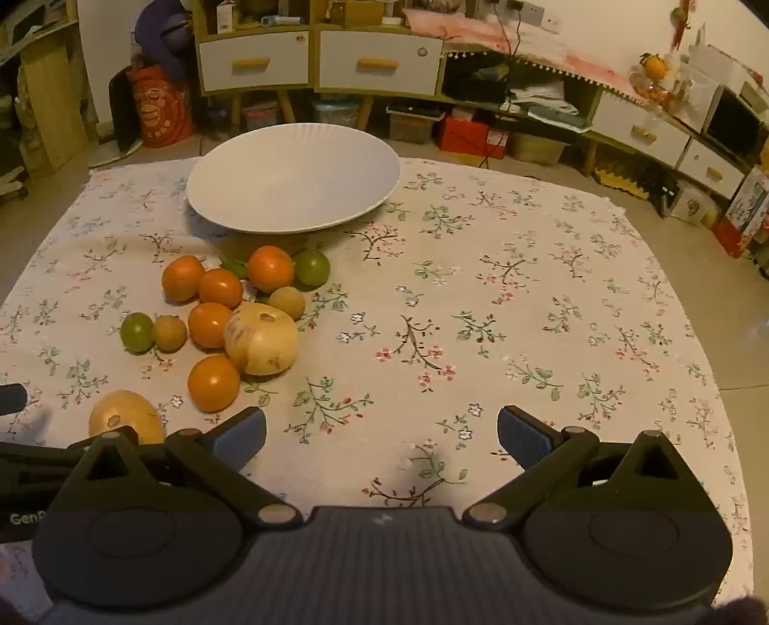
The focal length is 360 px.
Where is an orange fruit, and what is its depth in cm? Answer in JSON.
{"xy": [270, 268], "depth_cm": 25.2}
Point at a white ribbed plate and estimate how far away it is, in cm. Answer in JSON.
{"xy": [284, 179], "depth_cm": 35.5}
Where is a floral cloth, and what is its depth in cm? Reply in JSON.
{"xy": [481, 292], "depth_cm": 28.2}
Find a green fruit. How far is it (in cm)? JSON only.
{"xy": [137, 339], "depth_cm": 21.6}
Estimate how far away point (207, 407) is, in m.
0.200
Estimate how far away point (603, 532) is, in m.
0.041
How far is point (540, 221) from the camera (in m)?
0.353
